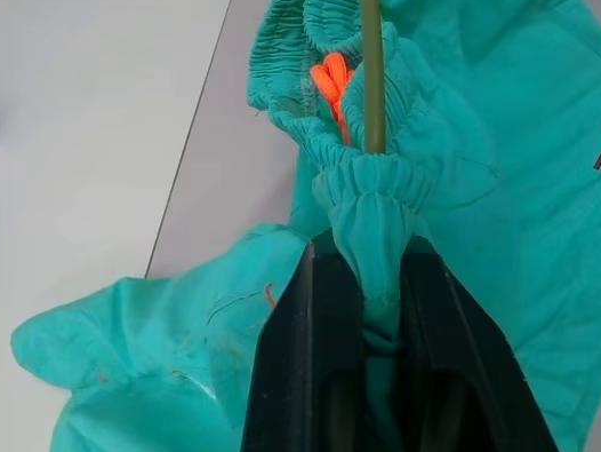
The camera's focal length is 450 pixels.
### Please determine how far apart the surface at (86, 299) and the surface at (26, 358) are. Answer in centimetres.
5.1 centimetres

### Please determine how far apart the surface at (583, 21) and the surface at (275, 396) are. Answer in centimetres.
29.3 centimetres

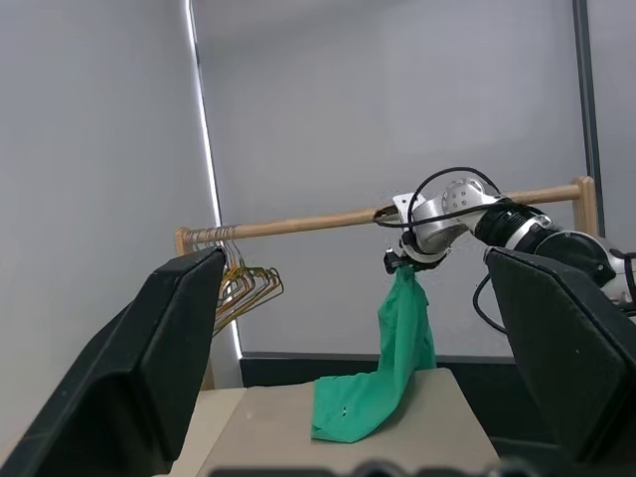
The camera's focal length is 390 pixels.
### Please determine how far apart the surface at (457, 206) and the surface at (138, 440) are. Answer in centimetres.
47.5 centimetres

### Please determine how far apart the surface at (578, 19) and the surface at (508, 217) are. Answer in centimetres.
100.0 centimetres

